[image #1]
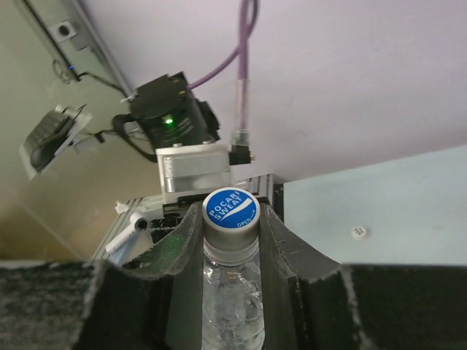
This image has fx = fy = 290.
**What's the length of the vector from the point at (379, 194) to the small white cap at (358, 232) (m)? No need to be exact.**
0.13

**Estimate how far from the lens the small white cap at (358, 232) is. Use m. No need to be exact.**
0.62

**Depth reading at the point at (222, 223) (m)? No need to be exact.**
0.13

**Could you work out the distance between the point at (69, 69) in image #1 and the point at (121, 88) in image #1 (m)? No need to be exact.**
0.14

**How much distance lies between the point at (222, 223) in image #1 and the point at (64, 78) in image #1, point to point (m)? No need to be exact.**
0.91

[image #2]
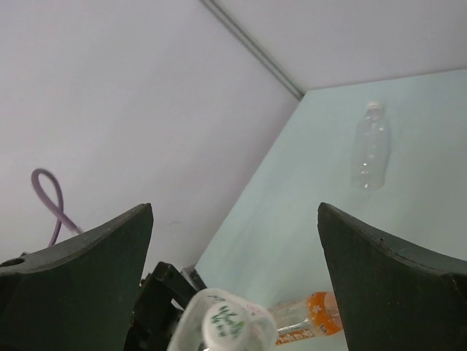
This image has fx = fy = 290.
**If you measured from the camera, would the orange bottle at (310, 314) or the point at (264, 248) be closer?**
orange bottle at (310, 314)

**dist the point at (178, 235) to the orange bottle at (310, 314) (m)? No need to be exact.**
0.57

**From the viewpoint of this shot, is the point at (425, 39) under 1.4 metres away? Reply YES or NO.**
YES

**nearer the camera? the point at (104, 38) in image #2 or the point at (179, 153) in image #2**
point at (104, 38) in image #2

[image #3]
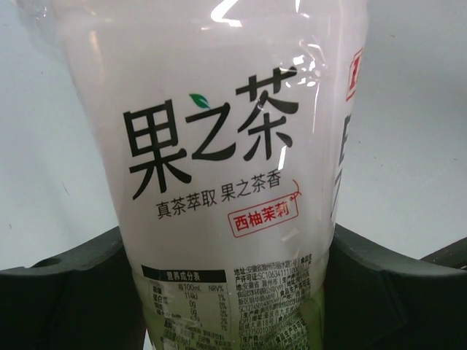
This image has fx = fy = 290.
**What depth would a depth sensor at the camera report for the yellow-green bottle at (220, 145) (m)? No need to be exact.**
0.07

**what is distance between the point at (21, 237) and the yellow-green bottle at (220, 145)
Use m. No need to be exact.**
0.55

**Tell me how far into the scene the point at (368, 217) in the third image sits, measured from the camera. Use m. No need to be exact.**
0.30

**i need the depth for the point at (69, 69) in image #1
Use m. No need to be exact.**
0.75

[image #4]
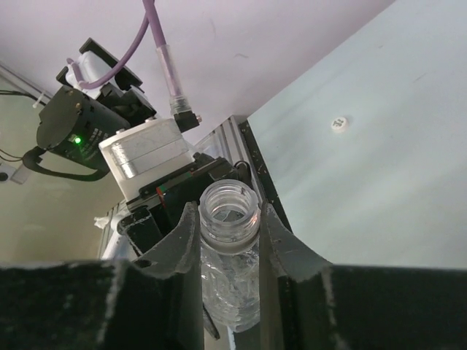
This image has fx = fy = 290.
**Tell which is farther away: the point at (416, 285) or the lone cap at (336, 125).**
lone cap at (336, 125)

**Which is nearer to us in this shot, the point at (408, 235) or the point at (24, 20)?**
point at (408, 235)

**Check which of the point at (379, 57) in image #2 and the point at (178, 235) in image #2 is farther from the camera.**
point at (178, 235) in image #2

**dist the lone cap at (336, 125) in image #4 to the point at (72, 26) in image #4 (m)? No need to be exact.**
0.59

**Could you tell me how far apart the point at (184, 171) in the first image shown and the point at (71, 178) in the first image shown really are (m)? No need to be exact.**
1.06

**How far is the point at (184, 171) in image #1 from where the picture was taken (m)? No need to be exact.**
0.18

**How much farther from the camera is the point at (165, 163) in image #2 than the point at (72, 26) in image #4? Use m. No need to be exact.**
0.27

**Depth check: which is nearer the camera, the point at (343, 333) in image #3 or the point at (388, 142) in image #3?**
point at (343, 333) in image #3

